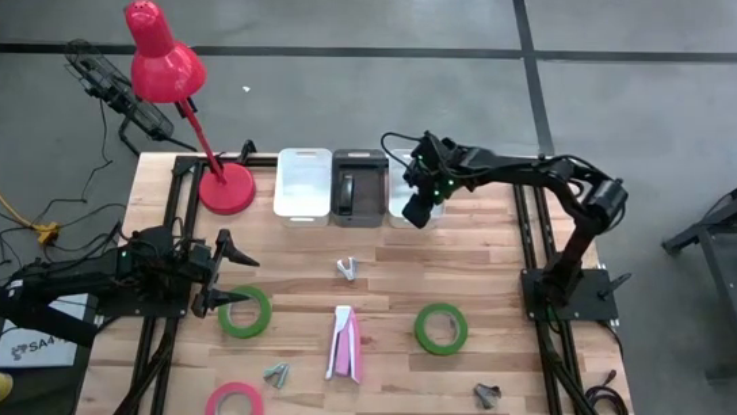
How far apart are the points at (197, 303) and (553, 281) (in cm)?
73.1
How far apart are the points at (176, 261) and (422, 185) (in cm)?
55.0
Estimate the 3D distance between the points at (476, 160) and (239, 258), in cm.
51.7
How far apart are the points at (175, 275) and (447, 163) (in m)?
0.596
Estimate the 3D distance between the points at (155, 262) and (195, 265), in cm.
7.9
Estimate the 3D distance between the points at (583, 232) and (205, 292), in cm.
71.1
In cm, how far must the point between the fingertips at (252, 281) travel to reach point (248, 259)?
4.6
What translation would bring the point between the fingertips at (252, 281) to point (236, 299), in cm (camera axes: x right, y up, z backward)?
-2.6, -3.2, 2.8
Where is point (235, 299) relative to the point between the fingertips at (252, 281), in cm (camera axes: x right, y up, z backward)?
-2.9, -3.2, 2.8
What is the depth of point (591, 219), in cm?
70.0
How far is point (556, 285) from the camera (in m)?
0.914
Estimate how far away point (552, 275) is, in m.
0.908
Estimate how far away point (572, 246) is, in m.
0.816
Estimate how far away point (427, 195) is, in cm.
100.1
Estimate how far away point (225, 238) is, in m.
0.887
